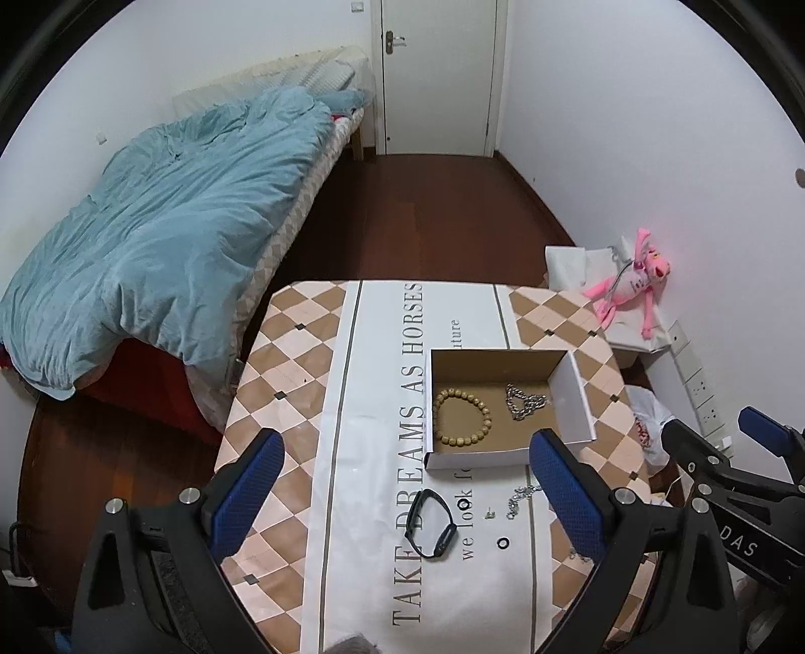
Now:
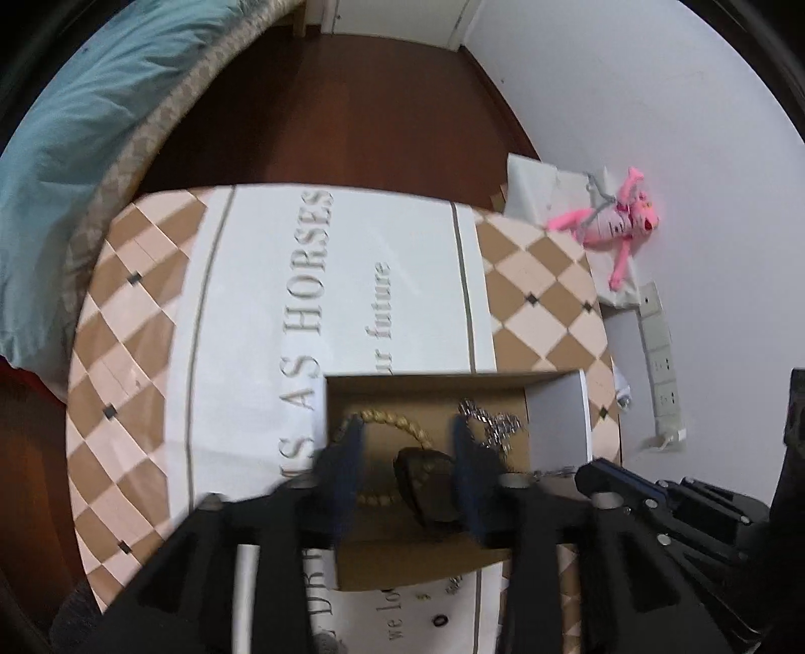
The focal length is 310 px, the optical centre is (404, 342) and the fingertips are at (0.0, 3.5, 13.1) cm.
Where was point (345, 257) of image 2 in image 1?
[433, 317]
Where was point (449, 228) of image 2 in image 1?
[492, 297]
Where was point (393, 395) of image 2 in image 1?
[466, 382]
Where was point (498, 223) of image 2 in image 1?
[523, 291]
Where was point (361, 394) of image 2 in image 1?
[448, 380]
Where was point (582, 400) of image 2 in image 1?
[573, 368]
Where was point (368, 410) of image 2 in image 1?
[451, 389]
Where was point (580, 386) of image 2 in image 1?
[571, 362]
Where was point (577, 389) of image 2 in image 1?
[570, 365]
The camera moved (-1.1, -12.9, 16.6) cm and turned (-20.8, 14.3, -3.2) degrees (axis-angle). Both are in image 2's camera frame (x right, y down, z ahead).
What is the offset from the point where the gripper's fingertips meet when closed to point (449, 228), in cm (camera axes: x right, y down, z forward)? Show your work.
In image 1: (492, 297)
Lens distortion: too large to triangulate
Depth by eye ≈ 29.0 cm
Right of the camera ≈ 4.4 cm
Down from the camera ≈ -11.3 cm
Offset = (right, down, depth) - fingertips = (4.4, -11.3, 29.0) - (0.0, 3.5, 13.1) = (4.4, -14.8, 15.9) cm
Between the fingers? no
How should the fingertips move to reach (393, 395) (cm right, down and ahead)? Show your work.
In image 1: (466, 382)
Lens distortion: small
With the camera's turn undone = (466, 382) rotated by (20.8, -14.3, 3.2) degrees = (388, 269)
Disparity in y = 269 - 395 = -126 px
Pixels from centre = 269 - 342 = -73 px
Depth = (focal length × move down - pixels from centre × move ahead) / disparity = (310 × (-12.9) - (-73) × 16.6) / (-126) = (-3999 - (-1211.8)) / (-126) = -2787.2 / (-126) = 22.1 cm
Right of the camera = (x - centre x) × depth / focal length = (393 - 404) × 22.1 / 310 = -0.8 cm
Down from the camera = (y - centre y) × depth / focal length = (395 - 342) × 22.1 / 310 = 3.8 cm
Offset = (right, down, depth) - fingertips = (-0.8, 3.8, 22.1) - (0.0, 3.5, 13.1) = (-0.8, 0.3, 9.0) cm
Between the fingers? no
